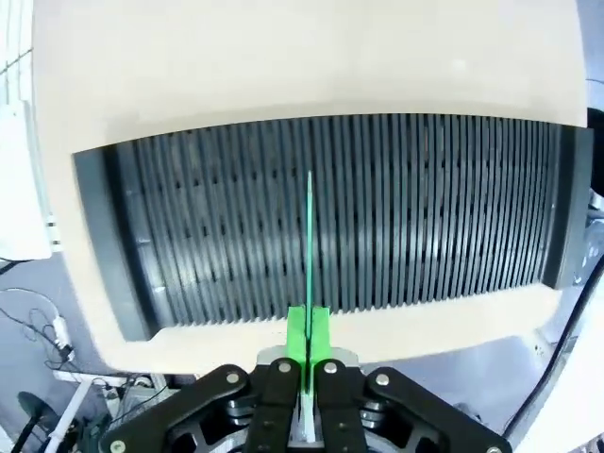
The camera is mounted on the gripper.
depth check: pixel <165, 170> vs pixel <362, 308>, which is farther Pixel <362, 308>.
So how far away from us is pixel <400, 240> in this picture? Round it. 29 cm.
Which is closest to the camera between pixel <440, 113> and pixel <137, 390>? Pixel <440, 113>.
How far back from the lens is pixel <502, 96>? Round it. 27 cm.
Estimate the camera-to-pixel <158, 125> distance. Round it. 26 cm.
